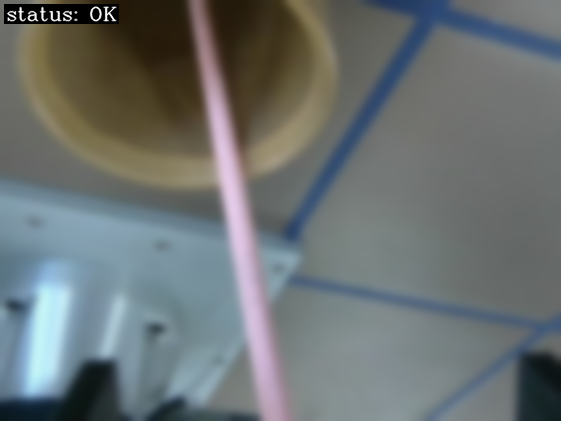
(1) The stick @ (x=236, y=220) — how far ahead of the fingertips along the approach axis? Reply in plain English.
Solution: Along the tool axis, the stick @ (x=236, y=220) sits beyond the tool tip by 0.013 m.
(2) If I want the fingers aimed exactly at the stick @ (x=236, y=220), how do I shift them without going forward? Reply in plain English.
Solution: Getting the TCP in line with the stick @ (x=236, y=220) takes 0.020 m to the left and 0.035 m up.
